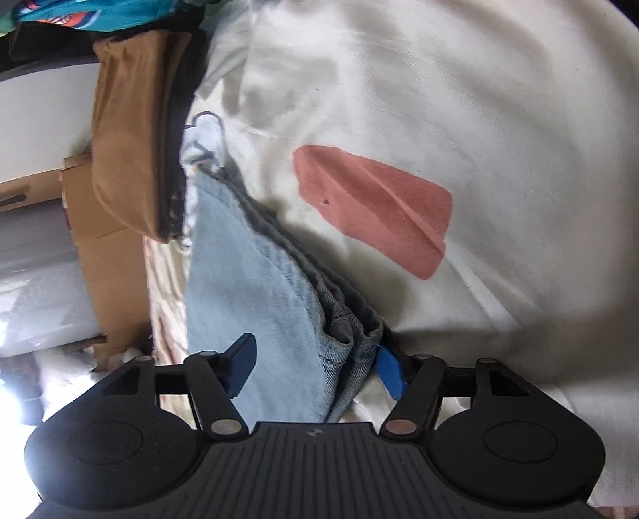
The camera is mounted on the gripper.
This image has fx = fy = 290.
For this image, determine the depth of the folded tan-brown cloth at x=136, y=132.
(A) 128 mm (B) 270 mm (C) 571 mm
(B) 270 mm
Who's closer to the camera, the spot at pixel x=313, y=216 or the spot at pixel x=90, y=211?
(A) the spot at pixel x=90, y=211 (B) the spot at pixel x=313, y=216
(B) the spot at pixel x=313, y=216
Hey, which is nearer the camera, the spot at pixel x=158, y=42 or the spot at pixel x=357, y=127?
(A) the spot at pixel x=158, y=42 (B) the spot at pixel x=357, y=127
(B) the spot at pixel x=357, y=127
Tell me how far into the scene the spot at pixel x=106, y=271 sits, measured from the camera.
(A) 70 mm (B) 707 mm (C) 327 mm (D) 151 mm
(B) 707 mm
Could you work out the distance between the spot at pixel x=380, y=298 and the folded tan-brown cloth at x=136, y=132?
(A) 160 mm (B) 113 mm (C) 227 mm (D) 322 mm
(D) 322 mm
please estimate depth for the spot at pixel x=339, y=288
(A) 160 mm (B) 287 mm (C) 514 mm (D) 920 mm
(A) 160 mm
